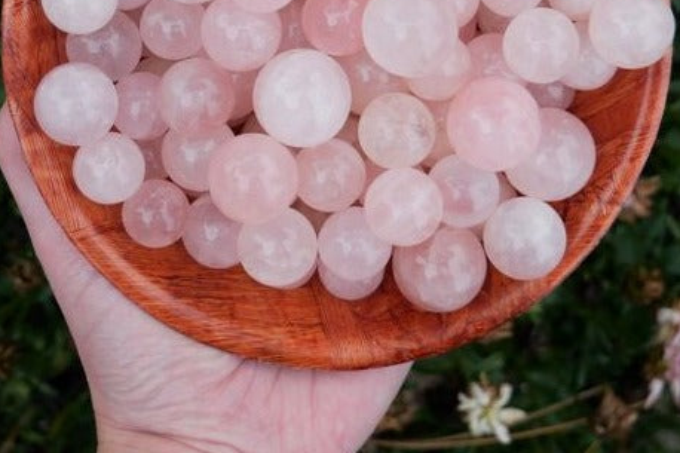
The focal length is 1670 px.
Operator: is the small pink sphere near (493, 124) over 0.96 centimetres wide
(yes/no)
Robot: Yes.
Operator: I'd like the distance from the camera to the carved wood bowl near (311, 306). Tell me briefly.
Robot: Measured from the camera, the carved wood bowl near (311, 306) is 42.5 centimetres away.
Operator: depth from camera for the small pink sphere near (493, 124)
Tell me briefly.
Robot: The camera sees the small pink sphere near (493, 124) at a depth of 40.3 centimetres.
